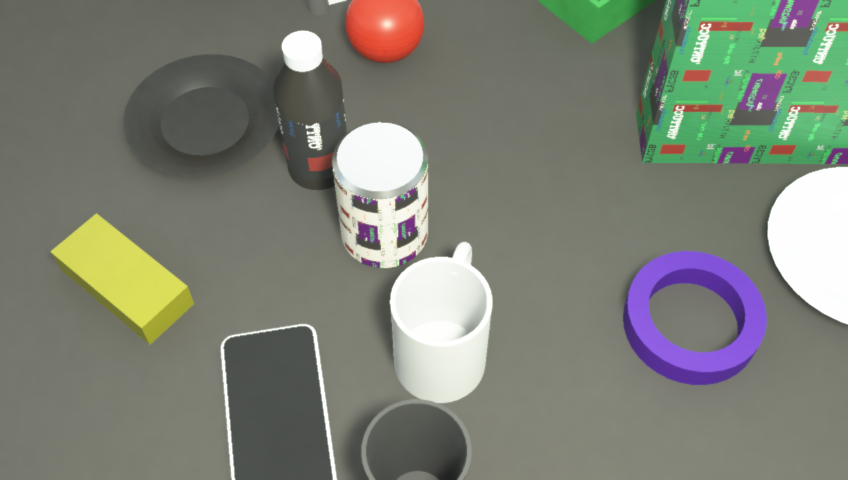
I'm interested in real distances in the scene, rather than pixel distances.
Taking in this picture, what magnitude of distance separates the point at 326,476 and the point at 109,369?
0.199 metres

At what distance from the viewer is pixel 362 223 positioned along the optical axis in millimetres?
820

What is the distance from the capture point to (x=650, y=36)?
101.8 cm

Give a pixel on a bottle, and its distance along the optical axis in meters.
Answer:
(309,111), 0.829 meters

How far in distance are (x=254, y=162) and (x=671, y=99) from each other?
0.367 meters

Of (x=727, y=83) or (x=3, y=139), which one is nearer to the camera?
(x=727, y=83)

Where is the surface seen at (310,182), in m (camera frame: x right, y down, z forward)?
(-0.099, -0.050, 0.911)

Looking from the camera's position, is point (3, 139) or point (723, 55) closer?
point (723, 55)

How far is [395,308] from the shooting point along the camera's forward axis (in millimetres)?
744

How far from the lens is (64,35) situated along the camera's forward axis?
1.020m

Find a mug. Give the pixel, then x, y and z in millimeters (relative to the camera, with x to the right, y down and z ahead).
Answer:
(441, 315), at (14, 61, 836)

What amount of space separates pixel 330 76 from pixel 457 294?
20.1cm

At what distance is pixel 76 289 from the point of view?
2.841 ft

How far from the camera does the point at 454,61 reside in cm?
100.1

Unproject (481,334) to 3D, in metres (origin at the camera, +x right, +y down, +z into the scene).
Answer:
(0.041, 0.067, 0.744)

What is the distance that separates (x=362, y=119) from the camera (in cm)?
96.3

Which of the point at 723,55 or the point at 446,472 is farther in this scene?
the point at 723,55

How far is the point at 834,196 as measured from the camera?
903 millimetres

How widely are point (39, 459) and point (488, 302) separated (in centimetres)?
35.9
